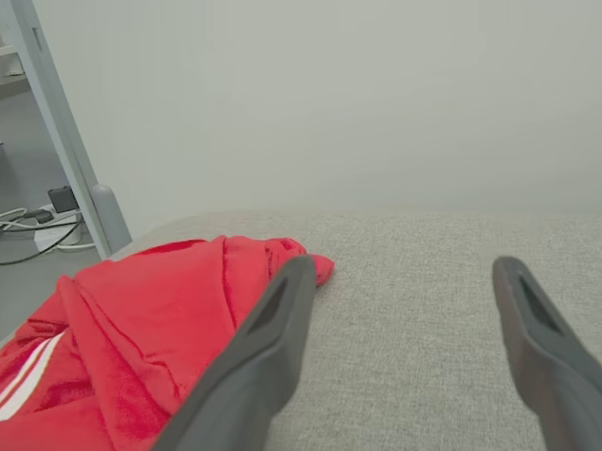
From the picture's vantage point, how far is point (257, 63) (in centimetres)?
70.9

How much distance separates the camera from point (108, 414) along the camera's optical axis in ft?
0.69

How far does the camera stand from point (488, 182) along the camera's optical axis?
65.5 cm

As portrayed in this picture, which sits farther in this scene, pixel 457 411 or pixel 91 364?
pixel 91 364

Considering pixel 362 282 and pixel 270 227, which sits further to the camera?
pixel 270 227

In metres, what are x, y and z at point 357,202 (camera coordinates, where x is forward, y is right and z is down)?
(0.758, 0.093, -0.038)

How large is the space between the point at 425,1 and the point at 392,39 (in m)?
0.06

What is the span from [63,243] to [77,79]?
1.943 feet

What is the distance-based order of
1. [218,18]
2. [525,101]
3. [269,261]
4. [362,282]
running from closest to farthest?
1. [269,261]
2. [362,282]
3. [525,101]
4. [218,18]

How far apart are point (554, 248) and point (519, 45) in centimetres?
35.7

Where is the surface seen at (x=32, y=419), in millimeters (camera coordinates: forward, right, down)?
(224, -113, 84)

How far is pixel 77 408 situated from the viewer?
22.6cm

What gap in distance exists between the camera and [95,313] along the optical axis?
0.26 m

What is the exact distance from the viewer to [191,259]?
296 millimetres

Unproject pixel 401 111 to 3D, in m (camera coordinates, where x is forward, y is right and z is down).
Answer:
(0.658, 0.143, -0.165)

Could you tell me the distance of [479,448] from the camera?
189mm

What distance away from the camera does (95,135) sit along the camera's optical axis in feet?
2.92

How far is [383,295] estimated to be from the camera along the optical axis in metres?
0.30

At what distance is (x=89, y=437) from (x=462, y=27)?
1.899 feet

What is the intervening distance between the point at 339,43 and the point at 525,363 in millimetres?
635

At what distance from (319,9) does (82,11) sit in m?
0.37

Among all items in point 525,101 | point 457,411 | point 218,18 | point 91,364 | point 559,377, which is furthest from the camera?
point 218,18

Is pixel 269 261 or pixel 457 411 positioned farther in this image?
pixel 269 261
